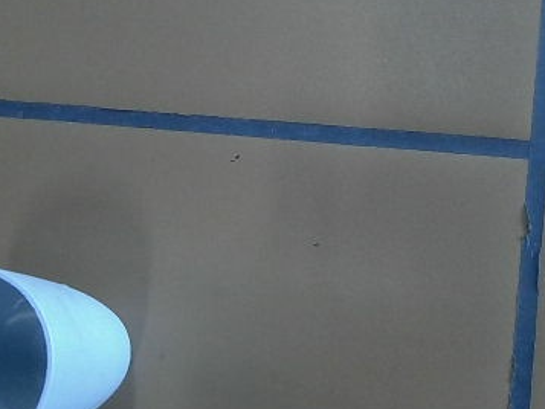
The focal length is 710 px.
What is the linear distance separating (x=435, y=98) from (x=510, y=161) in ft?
0.167

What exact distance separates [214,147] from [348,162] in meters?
0.074

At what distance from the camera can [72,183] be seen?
40.0 centimetres

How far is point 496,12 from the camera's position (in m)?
0.369

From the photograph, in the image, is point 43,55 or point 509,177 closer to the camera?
point 509,177

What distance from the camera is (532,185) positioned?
0.350 m

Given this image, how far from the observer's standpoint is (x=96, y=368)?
32.4 centimetres

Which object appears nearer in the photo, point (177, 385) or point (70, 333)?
point (70, 333)

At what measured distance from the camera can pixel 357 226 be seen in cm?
36.5

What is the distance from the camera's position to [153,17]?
1.337 ft

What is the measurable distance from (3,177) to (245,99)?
14.3cm

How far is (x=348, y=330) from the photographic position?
35.7 cm

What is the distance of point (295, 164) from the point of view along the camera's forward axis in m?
0.377

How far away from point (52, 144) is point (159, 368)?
13.9cm

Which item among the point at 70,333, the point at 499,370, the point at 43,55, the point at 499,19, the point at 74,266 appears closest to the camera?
the point at 70,333

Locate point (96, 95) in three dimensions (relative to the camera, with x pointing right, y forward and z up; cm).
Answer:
(-9.8, 40.6, 6.1)

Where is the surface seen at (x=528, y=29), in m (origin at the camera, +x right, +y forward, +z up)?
(0.135, 0.364, 0.092)

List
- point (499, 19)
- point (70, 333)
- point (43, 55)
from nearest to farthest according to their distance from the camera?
point (70, 333), point (499, 19), point (43, 55)

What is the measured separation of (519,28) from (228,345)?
22.6cm

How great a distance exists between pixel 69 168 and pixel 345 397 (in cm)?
19.6

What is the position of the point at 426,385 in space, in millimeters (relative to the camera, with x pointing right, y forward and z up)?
(76, 345, -90)

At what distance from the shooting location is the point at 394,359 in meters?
0.350

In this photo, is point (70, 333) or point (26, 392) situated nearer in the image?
point (70, 333)
